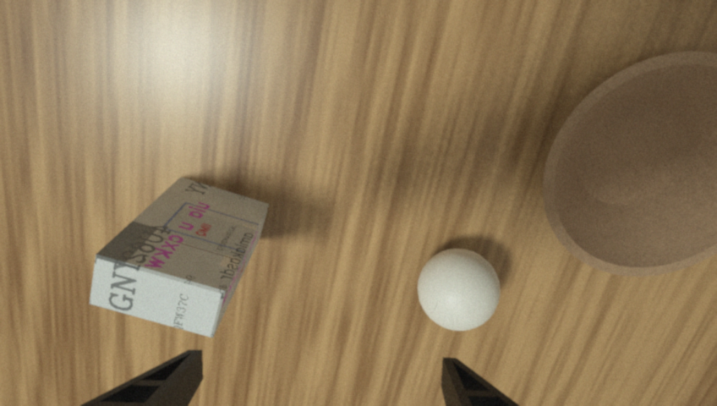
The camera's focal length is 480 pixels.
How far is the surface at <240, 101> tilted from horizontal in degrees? 0°
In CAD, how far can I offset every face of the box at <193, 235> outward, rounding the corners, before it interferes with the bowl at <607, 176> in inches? 4.5in
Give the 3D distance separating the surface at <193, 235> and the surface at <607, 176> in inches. 6.8in
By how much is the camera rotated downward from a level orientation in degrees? 67°
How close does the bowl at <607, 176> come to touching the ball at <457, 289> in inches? 1.2in
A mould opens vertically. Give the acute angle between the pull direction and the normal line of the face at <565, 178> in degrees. 51°
